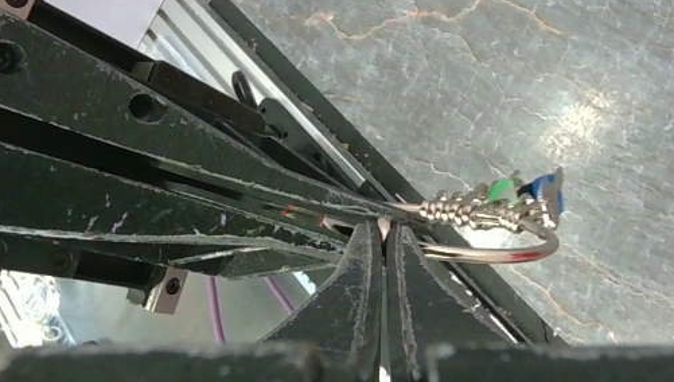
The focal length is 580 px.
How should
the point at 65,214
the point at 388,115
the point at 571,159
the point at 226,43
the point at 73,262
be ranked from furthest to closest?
the point at 226,43
the point at 388,115
the point at 571,159
the point at 73,262
the point at 65,214

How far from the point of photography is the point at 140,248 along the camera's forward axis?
18.1 cm

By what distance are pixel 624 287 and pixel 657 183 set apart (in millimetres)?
82

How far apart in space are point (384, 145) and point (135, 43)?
1.242 ft

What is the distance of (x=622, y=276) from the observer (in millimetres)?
424

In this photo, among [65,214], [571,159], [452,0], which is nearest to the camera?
[65,214]

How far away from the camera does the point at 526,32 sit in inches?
18.27

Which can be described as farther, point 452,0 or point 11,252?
point 452,0

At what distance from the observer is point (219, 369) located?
35 millimetres

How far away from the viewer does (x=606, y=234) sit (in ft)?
1.41

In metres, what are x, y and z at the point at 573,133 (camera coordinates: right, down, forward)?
(0.189, -0.045, 0.443)

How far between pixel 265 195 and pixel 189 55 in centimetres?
57.9

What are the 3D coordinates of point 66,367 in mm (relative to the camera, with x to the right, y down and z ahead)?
(-16, 10, 36)

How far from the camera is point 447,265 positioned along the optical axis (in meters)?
0.51

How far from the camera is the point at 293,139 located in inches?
23.53

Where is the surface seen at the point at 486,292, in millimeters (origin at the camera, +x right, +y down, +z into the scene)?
(129, 87, 489)

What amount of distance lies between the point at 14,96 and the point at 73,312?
762 mm

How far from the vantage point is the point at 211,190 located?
161 mm

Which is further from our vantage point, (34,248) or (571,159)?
(571,159)

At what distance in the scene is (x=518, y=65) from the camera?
1.537 feet

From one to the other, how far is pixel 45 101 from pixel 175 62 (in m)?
0.59

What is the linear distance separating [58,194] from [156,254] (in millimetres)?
43

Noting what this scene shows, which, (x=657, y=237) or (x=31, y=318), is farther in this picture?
(x=31, y=318)
